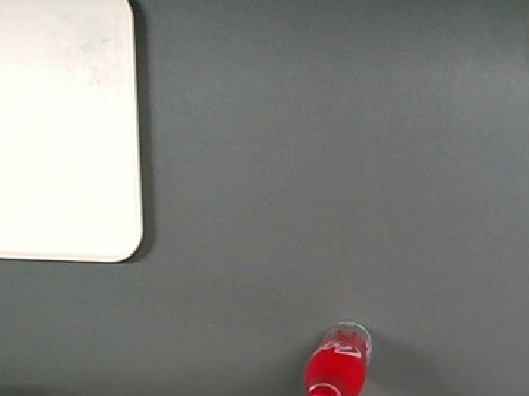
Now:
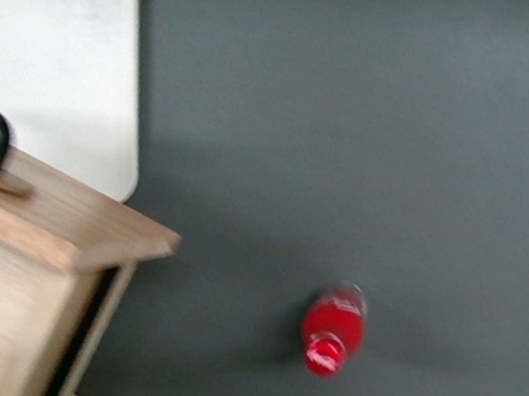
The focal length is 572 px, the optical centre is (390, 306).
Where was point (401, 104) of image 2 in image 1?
[395, 144]
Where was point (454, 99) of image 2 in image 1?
[448, 137]
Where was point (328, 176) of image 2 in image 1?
[327, 220]
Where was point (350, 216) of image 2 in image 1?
[351, 257]
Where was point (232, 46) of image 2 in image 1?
[227, 100]
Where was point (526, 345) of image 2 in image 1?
out of view
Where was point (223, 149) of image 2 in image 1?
[224, 200]
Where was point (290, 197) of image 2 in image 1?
[291, 242]
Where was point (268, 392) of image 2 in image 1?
out of view
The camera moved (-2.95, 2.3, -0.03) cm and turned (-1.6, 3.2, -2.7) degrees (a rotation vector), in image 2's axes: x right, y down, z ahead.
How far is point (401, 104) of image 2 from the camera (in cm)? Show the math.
Same point in image 1: (395, 144)
Lens distortion: small
With the camera's turn undone = (395, 144) rotated by (1.6, -3.2, 2.7) degrees = (371, 126)
Disparity in x = 371 - 401 = -30 px
Pixels from centre = 371 - 390 = -19 px
Depth = (focal length · move right - pixels from centre · move ahead) / disparity = (572 · (-2.95) - (-19) · (-0.03)) / (-30) = (-1687.4 - 0.57) / (-30) = -1687.97 / (-30) = 56.3 cm
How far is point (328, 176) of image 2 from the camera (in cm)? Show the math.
Same point in image 1: (327, 220)
Lens distortion: small
With the camera's turn undone = (327, 220) rotated by (1.6, -3.2, 2.7) degrees = (299, 199)
Disparity in x = 299 - 328 = -29 px
Pixels from centre = 299 - 390 = -91 px
Depth = (focal length · move right - pixels from centre · move ahead) / disparity = (572 · (-2.95) - (-91) · (-0.03)) / (-29) = (-1687.4 - 2.73) / (-29) = -1690.13 / (-29) = 58.3 cm
